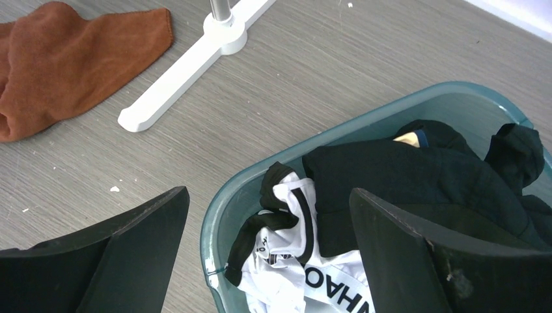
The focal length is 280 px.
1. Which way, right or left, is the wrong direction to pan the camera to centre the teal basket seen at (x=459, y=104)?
left
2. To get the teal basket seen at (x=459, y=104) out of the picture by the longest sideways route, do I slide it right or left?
left
